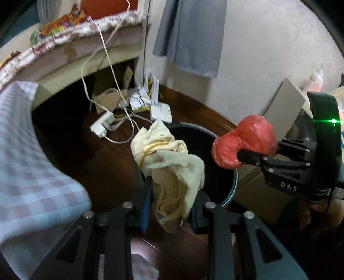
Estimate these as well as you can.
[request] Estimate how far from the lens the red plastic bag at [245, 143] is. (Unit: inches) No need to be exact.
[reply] 6 inches
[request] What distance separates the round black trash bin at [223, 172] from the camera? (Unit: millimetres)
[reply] 332 millimetres
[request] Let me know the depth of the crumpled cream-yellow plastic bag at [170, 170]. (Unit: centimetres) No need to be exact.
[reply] 10 centimetres
